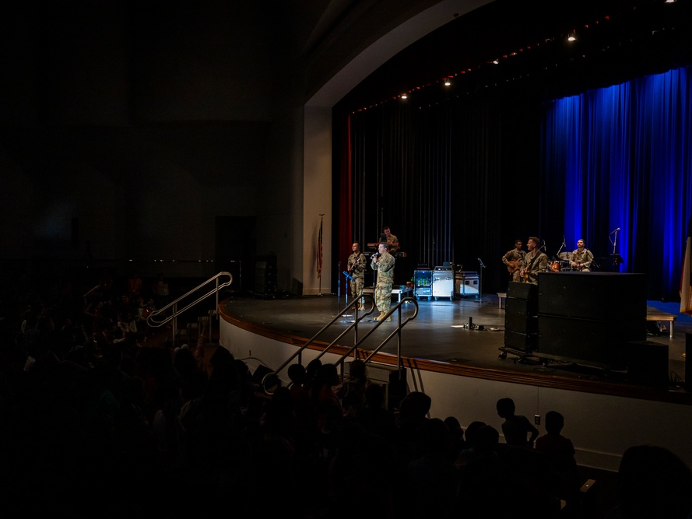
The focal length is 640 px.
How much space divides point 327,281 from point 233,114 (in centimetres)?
508

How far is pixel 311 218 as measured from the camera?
1607 centimetres

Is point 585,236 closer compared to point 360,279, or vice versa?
point 360,279

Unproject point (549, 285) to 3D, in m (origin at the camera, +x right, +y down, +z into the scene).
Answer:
(2.13, 0.27, 6.70)

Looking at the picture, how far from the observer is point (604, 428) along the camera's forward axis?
576 cm

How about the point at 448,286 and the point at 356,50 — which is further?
the point at 448,286

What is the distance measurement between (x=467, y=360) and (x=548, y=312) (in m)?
1.02

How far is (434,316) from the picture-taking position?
468 inches

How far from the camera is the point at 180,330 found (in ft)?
40.7

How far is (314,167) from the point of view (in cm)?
1601

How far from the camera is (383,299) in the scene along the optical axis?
11.3m

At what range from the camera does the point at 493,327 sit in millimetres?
10091

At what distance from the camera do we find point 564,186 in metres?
15.0

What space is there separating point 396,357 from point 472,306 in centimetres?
665

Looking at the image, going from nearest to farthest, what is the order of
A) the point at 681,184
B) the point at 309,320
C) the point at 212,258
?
1. the point at 309,320
2. the point at 681,184
3. the point at 212,258

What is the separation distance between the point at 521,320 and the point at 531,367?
25.7 inches

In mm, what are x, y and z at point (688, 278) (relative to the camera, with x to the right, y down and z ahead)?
(3732, 212, 6962)

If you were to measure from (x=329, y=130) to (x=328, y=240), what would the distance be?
2798 mm

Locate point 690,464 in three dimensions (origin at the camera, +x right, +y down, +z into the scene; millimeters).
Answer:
(2903, 1730, 5379)

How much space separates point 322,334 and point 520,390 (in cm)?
352

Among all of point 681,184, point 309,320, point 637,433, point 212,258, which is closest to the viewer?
point 637,433

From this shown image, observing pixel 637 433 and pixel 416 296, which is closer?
pixel 637 433

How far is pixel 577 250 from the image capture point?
461 inches
